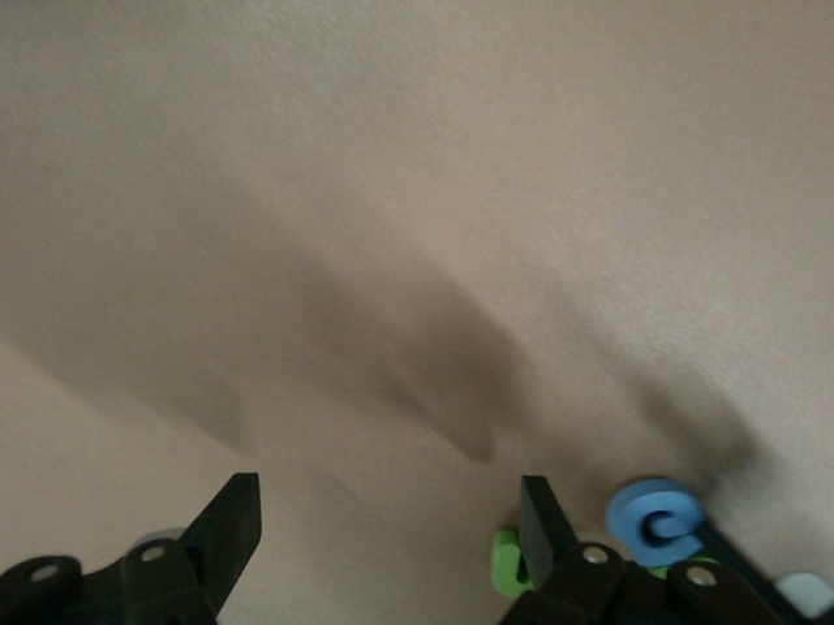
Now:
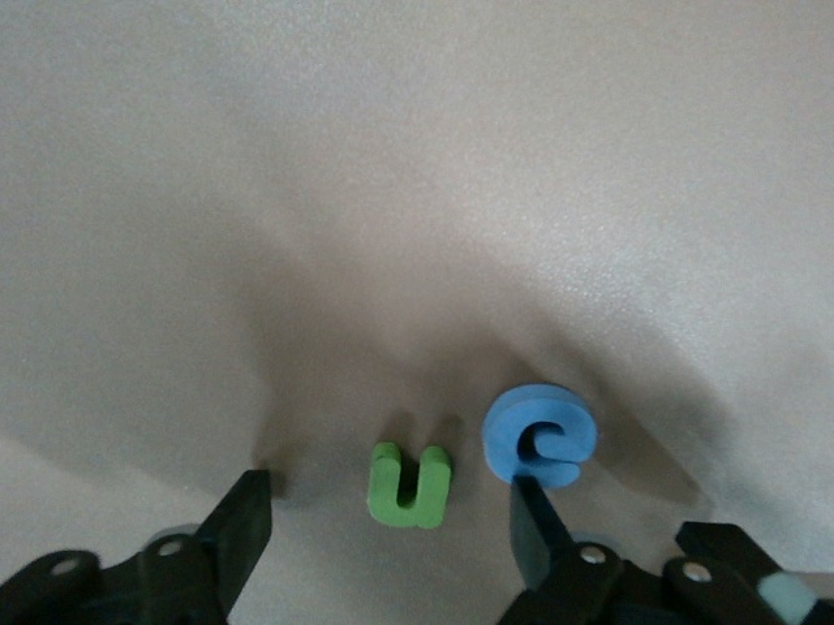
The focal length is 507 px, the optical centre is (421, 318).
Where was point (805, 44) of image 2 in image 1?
out of view
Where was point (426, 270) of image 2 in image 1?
[543, 401]
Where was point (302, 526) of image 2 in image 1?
[437, 593]
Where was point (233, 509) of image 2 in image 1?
on the gripper
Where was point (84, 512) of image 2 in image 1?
[270, 578]
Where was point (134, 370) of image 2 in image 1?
[318, 474]
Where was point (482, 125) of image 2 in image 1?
[589, 298]
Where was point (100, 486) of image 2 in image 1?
[284, 559]
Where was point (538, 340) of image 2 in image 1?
[631, 452]
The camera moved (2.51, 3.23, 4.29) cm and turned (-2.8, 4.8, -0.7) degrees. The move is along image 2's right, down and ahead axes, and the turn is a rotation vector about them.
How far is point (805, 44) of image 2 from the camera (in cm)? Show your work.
Match in image 1: out of view, so can't triangulate
Depth ≈ 11.7 cm
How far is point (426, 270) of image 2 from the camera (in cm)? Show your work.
Match in image 1: (543, 401)
Lens distortion: small
With the camera's turn undone = (543, 401) rotated by (2.8, -4.8, 0.7) degrees = (497, 376)
Parallax in y = 376 - 270 = 106 px
Pixels from centre = 376 - 318 = 58 px
Depth = (focal length × move down - pixels from centre × move ahead) / parallax = (507 × 3.23 - 58 × 4.29) / 106 = (1637.61 - 248.82) / 106 = 1388.79 / 106 = 13.1 cm
